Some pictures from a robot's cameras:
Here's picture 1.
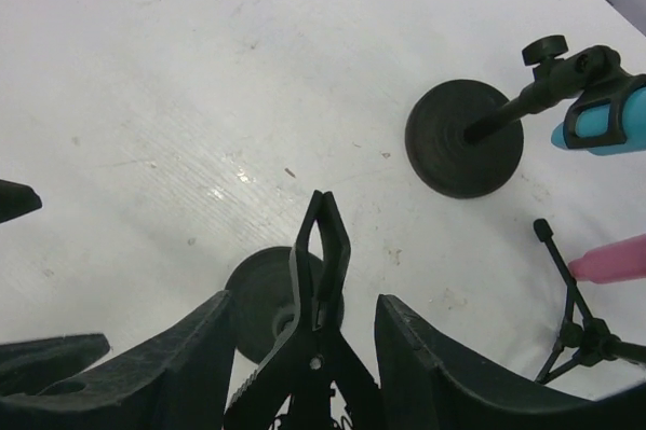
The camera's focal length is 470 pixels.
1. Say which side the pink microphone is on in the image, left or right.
right
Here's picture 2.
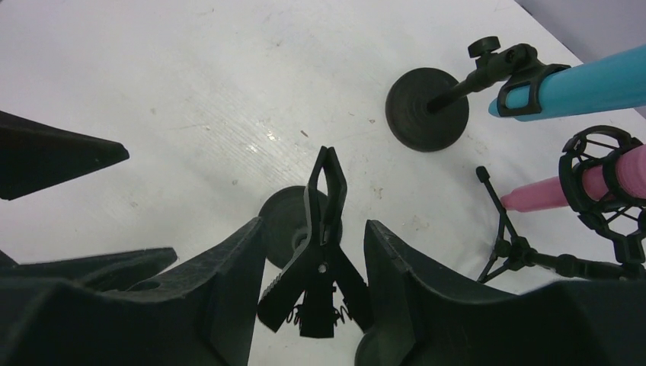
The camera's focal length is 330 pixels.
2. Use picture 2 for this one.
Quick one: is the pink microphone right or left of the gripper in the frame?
right
